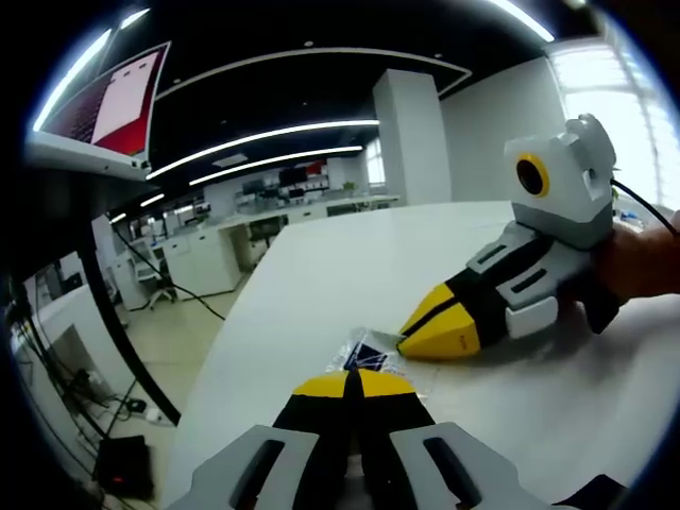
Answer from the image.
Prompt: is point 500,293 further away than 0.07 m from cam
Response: Yes.

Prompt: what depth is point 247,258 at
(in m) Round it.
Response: 2.8 m.

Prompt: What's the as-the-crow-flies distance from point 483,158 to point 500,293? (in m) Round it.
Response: 3.6 m.

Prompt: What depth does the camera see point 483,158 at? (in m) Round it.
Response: 2.6 m.

